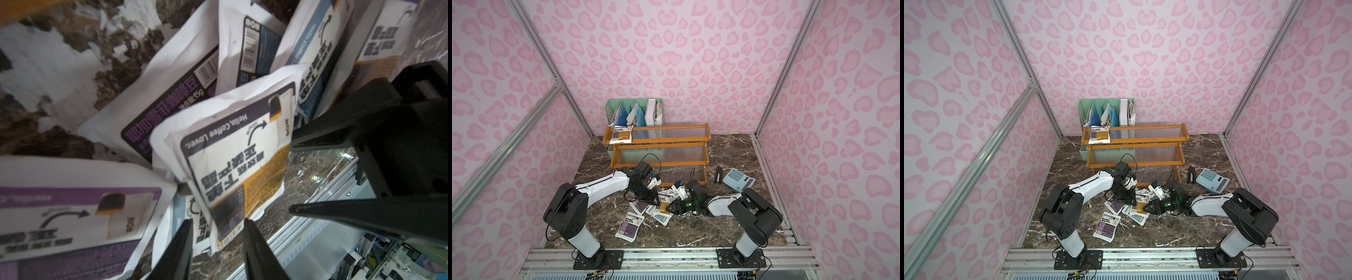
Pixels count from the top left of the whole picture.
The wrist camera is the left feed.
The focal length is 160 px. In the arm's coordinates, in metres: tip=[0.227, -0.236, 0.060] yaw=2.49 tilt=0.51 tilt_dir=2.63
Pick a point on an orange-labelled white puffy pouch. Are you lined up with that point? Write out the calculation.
Orange-labelled white puffy pouch: at (233, 164)
Going straight down, the gripper lands at: (194, 185)
Offset right in the image ≈ 0.011 m
Offset up in the image ≈ 0.037 m
Image right, in the arm's axes = (cos(yaw), sin(yaw)) = (cos(2.49), sin(2.49)) = (-0.795, 0.606)
Image up, in the arm's axes = (-sin(yaw), cos(yaw)) = (-0.606, -0.795)
Move = offset right × image right + offset up × image up = 0.011 × (-0.795, 0.606) + 0.037 × (-0.606, -0.795) = (-0.031, -0.023) m
Target = tip + move = (0.227, -0.236) + (-0.031, -0.023) = (0.196, -0.259) m
Length of the move = √((-0.031)² + (-0.023)²) = 0.039 m
Lined up (within 0.02 m)? 0.039 ≥ 0.02, so no
